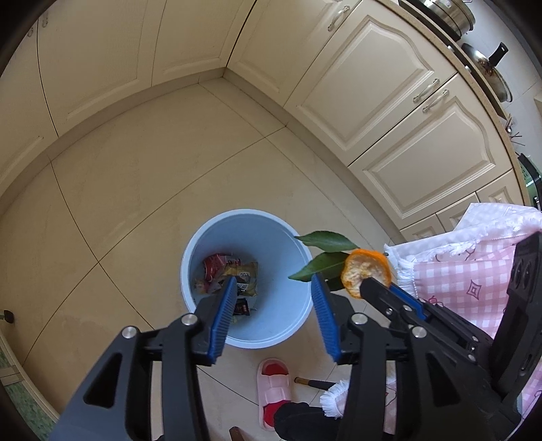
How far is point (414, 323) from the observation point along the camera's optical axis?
0.311 ft

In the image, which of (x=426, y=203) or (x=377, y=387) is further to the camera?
(x=426, y=203)

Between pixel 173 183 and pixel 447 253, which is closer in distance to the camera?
pixel 447 253

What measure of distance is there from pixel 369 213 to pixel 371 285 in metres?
0.942

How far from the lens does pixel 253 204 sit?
71.8cm

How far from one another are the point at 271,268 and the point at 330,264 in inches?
13.38

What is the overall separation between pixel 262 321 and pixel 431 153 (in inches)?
32.52

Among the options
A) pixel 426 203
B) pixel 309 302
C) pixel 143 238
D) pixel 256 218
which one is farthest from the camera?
pixel 426 203

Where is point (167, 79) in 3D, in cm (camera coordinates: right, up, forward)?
(-45.8, 63.9, 65.3)

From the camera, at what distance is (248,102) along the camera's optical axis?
0.929m

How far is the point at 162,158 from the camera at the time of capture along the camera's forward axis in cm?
63.0

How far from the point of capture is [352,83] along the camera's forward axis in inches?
24.48

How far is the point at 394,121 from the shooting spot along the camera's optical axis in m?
0.622

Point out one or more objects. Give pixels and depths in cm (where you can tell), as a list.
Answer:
- tiled floor (119,190): 52.6 cm
- peel (366,271): 15.6 cm
- light blue trash bin (291,244)
- pink slipper (274,387): 45.6 cm

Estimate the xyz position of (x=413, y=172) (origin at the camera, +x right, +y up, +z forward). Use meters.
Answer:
(0.579, 0.227, 0.701)

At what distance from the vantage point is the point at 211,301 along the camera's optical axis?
0.094 m

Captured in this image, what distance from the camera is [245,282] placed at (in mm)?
514

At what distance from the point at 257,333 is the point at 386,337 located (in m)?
0.358
